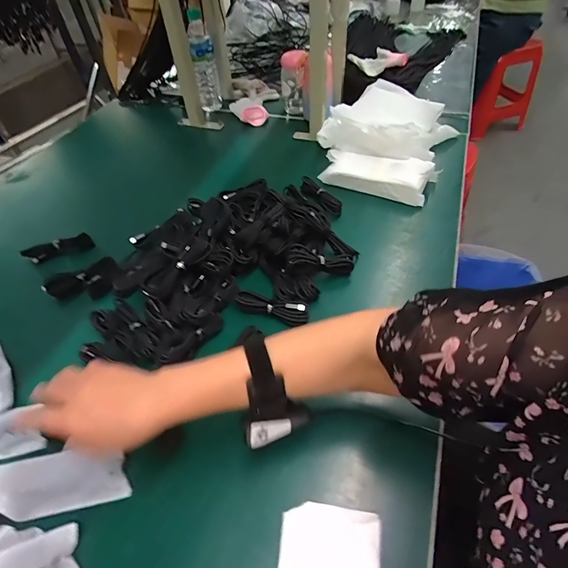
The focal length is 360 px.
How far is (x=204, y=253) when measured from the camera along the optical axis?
559 mm

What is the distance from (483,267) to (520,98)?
1.522 metres

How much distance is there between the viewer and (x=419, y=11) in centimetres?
136.0

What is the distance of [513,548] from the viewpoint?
238 mm

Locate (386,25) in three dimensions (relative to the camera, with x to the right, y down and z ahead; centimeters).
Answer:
(34.0, -86.1, 120.6)

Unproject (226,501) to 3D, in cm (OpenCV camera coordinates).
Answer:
(-5.9, 22.5, 37.6)

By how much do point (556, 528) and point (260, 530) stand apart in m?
0.259

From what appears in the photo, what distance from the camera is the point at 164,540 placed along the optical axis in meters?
0.350

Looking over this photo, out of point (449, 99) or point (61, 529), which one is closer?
point (61, 529)

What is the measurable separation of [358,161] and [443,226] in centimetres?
21.0

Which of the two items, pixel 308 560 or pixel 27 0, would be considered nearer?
pixel 308 560

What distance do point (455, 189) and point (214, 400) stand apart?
0.633 metres

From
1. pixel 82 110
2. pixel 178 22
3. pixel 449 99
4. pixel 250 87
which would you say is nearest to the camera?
pixel 178 22

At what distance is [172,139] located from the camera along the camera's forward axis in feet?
3.726

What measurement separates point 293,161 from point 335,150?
225mm

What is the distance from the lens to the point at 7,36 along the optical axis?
5.112 ft

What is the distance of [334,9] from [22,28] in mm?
1561

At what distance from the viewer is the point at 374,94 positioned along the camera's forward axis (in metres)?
0.814

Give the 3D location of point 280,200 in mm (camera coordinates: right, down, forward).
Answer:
(-6, -148, 643)

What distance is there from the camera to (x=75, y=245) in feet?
2.143

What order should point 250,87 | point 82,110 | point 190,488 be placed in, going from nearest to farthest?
point 190,488, point 250,87, point 82,110

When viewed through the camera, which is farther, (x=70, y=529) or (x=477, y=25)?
(x=477, y=25)

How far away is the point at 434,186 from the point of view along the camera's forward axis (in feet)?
2.342
